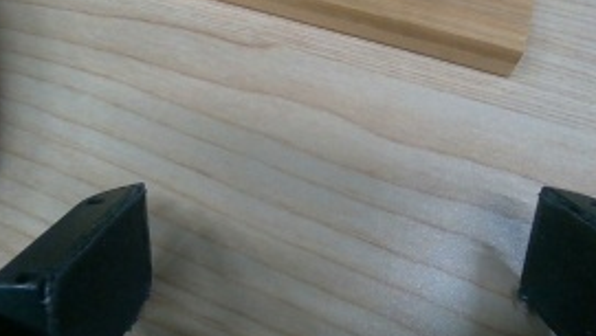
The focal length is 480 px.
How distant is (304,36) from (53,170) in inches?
3.00

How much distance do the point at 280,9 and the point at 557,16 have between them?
0.269 feet

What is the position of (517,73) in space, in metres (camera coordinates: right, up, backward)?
(0.060, 0.026, -0.133)

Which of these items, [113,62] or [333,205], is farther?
[113,62]

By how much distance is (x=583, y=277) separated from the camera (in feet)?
0.242

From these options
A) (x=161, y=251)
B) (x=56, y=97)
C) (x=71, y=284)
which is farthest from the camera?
(x=56, y=97)

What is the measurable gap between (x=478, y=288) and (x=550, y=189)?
0.029 meters

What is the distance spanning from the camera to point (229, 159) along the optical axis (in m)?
0.118

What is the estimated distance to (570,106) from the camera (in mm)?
128

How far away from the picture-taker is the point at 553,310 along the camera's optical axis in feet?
0.265

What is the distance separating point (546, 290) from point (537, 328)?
0.021 metres

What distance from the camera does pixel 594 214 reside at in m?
0.075

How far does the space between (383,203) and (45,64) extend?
0.326 feet

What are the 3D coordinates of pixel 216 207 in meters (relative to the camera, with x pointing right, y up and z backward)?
(-0.019, -0.009, -0.111)

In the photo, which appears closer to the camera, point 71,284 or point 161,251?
point 71,284

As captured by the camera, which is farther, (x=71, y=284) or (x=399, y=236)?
(x=399, y=236)

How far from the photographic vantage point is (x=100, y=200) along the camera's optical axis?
83 mm

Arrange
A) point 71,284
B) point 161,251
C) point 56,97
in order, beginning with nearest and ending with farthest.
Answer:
point 71,284
point 161,251
point 56,97

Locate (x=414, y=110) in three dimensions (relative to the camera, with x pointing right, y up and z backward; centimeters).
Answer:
(3.0, 1.5, -12.6)

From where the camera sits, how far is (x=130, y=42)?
0.137 meters

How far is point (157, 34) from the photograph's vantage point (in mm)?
139

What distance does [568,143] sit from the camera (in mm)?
122
